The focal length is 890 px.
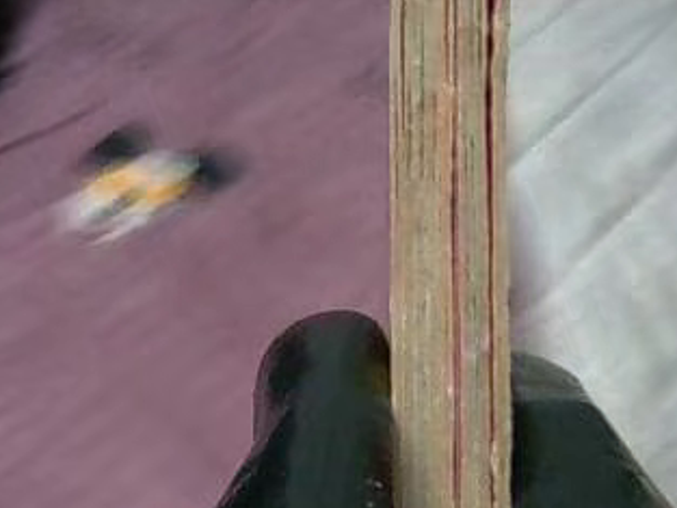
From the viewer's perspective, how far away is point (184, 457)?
44.6 centimetres

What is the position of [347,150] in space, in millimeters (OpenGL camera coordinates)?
(6, 74, -637)

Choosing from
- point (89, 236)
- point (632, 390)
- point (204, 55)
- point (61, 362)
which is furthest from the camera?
point (204, 55)

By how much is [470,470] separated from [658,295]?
18.80 inches

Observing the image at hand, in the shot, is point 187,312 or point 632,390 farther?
point 187,312

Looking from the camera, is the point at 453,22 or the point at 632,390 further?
the point at 632,390

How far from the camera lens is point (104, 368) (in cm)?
51.6

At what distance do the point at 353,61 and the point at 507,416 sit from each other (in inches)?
27.33

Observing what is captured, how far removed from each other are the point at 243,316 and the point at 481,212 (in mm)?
456

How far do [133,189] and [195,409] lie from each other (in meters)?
0.250

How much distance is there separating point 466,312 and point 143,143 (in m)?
0.671

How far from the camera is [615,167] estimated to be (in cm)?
61.0

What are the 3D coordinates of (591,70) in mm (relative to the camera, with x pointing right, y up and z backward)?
(203, 147, -714)

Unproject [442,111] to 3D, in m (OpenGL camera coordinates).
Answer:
(0.009, 0.012, -0.075)

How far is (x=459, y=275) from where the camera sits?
0.234 ft

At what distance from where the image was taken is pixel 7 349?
549 mm

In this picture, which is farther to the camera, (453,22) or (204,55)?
(204,55)

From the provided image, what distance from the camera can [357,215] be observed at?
1.877 feet

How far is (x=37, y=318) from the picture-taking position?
56.8 centimetres

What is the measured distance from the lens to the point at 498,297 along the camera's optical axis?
0.231ft

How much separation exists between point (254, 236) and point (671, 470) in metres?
0.299

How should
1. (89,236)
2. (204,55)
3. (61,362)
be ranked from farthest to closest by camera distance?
(204,55) → (89,236) → (61,362)

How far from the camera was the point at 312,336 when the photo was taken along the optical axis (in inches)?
3.37
